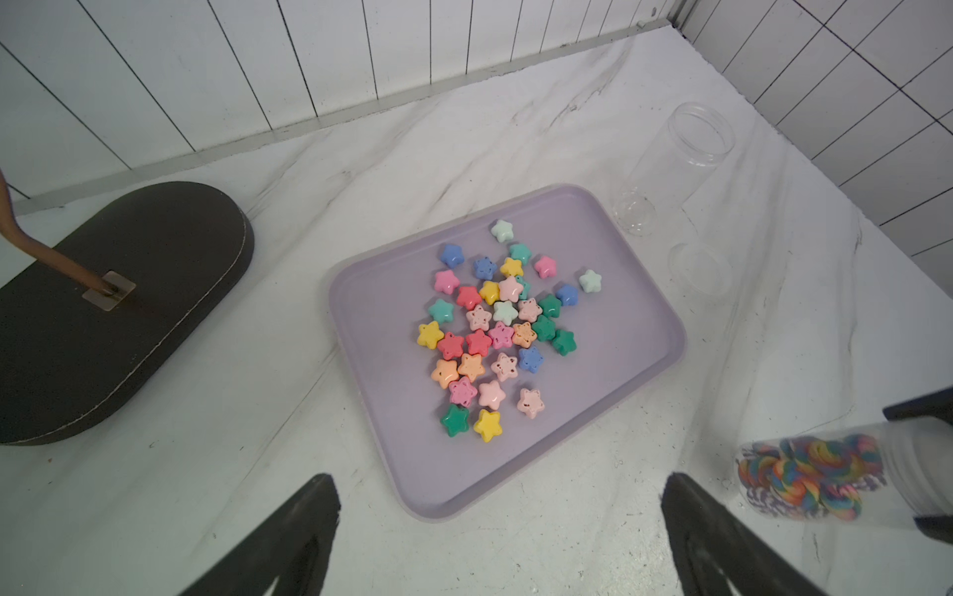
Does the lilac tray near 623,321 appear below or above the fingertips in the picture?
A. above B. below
A
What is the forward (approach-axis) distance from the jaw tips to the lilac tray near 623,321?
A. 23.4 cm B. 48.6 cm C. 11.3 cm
A
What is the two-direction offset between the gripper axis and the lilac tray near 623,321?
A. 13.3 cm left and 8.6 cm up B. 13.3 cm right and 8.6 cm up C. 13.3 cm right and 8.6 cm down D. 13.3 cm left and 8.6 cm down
C
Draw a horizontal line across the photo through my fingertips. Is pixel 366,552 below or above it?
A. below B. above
A
